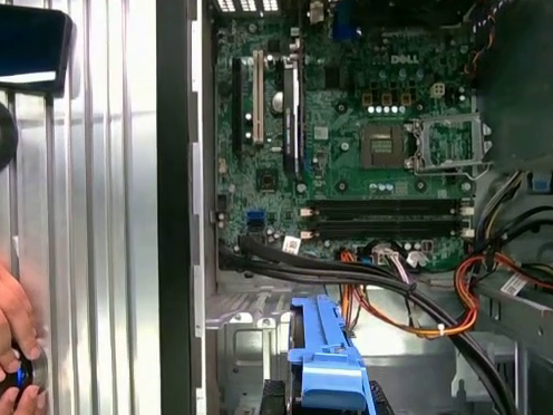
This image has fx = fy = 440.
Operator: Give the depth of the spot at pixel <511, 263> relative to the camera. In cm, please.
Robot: Approximately 36.6 cm
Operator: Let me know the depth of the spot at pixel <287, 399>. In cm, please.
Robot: Approximately 13.2 cm
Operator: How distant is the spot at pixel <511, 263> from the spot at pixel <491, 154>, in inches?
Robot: Approximately 3.9 in
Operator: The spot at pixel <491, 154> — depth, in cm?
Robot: Approximately 38.7 cm
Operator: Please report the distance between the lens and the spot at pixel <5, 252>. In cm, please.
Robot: Approximately 46.1 cm
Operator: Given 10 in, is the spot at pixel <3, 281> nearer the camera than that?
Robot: No
